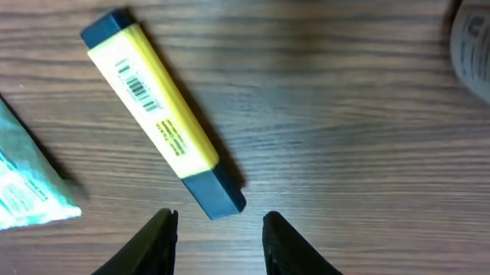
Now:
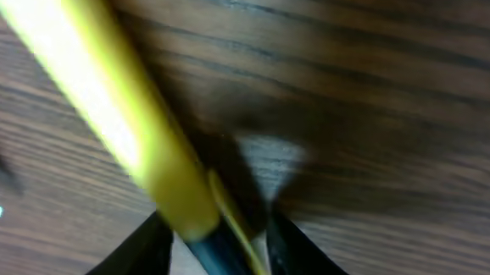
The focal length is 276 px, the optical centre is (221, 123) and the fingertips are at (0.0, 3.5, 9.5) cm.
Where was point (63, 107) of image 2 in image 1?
[111, 129]
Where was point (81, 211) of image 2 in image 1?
[133, 199]
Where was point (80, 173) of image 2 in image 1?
[127, 171]
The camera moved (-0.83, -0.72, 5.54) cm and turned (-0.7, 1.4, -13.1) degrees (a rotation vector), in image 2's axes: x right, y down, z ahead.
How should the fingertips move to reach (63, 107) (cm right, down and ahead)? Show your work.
In image 1: (111, 129)
Lens distortion: small
Without the rotation = (111, 129) rotated by (0.7, -1.4, 13.1) degrees = (105, 100)
Disparity in x = 105 − 63 = 42 px
Pixels from centre = 105 − 221 = -116 px
Depth = (focal length × move right − pixels from centre × move ahead) / disparity = (276 × (-0.83) − (-116) × 5.54) / 42 = (-229.08 − (-642.64)) / 42 = 413.56 / 42 = 9.8 cm
Right of the camera = (x − centre x) × depth / focal length = (63 − 221) × 9.8 / 276 = -5.6 cm
Down from the camera = (y − centre y) × depth / focal length = (107 − 123) × 9.8 / 276 = -0.6 cm
Offset = (right, down, depth) − fingertips = (-5.6, -0.6, 9.8) − (0.0, 3.5, 9.5) = (-5.6, -4.1, 0.3) cm
Between the fingers? no
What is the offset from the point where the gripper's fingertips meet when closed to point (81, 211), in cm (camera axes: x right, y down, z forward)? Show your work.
In image 1: (133, 199)
Lens distortion: small
Without the rotation = (133, 199) rotated by (0.7, -1.4, 13.1) degrees = (111, 173)
Disparity in y = 173 − 211 = -38 px
Pixels from centre = 173 − 123 = 50 px
Depth = (focal length × move down − pixels from centre × move ahead) / disparity = (276 × (-0.72) − 50 × 5.54) / (-38) = (-198.72 − 277) / (-38) = -475.72 / (-38) = 12.5 cm
Right of the camera = (x − centre x) × depth / focal length = (81 − 221) × 12.5 / 276 = -6.3 cm
Down from the camera = (y − centre y) × depth / focal length = (211 − 123) × 12.5 / 276 = 4.0 cm
Offset = (right, down, depth) − fingertips = (-6.3, 4.0, 12.5) − (0.0, 3.5, 9.5) = (-6.3, 0.5, 3.0) cm
Between the fingers? no
